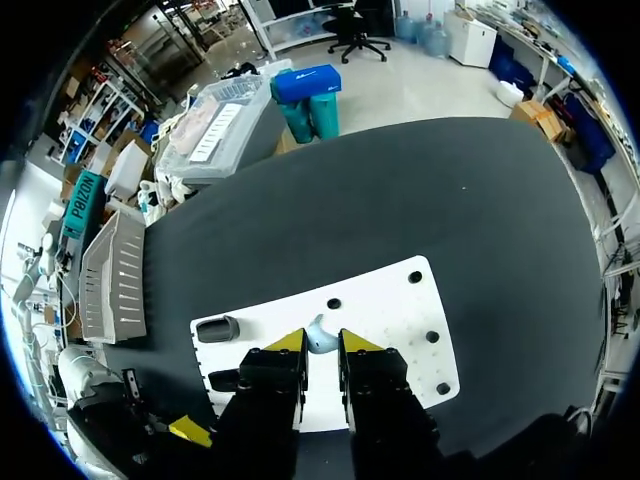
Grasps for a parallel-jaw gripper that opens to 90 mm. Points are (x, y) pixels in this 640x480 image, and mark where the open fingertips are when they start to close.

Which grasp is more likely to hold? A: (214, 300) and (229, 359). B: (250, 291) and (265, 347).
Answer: A

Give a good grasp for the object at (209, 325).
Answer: [[221, 308], [229, 350]]

